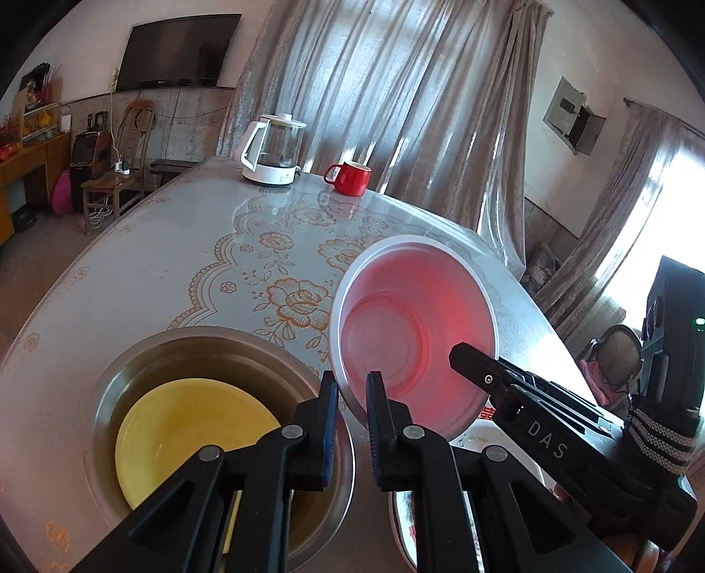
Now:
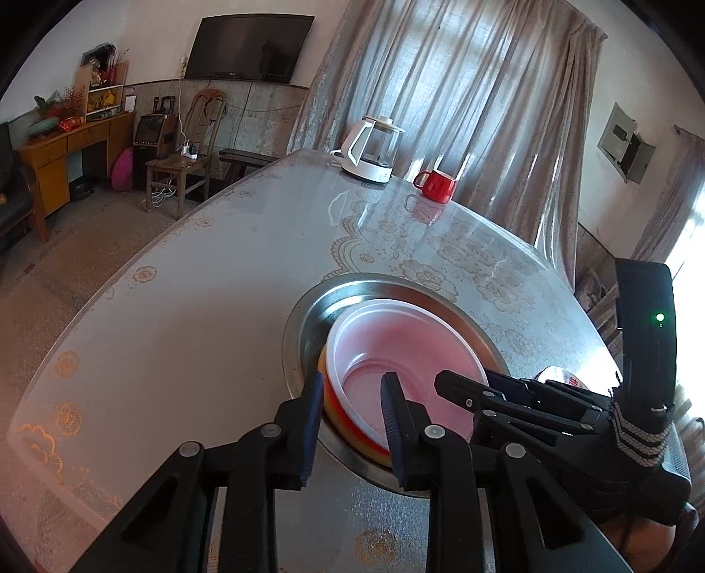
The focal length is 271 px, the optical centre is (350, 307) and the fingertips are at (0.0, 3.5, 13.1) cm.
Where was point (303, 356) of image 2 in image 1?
[100, 442]
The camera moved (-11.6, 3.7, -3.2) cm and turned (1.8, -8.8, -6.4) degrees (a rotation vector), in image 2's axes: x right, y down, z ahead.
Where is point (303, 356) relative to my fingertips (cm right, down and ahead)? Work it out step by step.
In image 1: (100, 442)
Lens distortion: too large to triangulate
Depth by eye ~ 14.8 cm
Right of the camera = (x - centre x) * depth / focal length = (303 - 350) * 14.8 / 271 = -2.6 cm
Down from the camera = (y - centre y) * depth / focal length = (356 - 307) * 14.8 / 271 = 2.7 cm
From the fingertips = (right, down, depth) - fingertips = (-2.6, 2.7, 14.8) - (0.0, 3.5, 13.1) = (-2.6, -0.8, 1.7) cm
Would the fingertips close on that exact spot? no
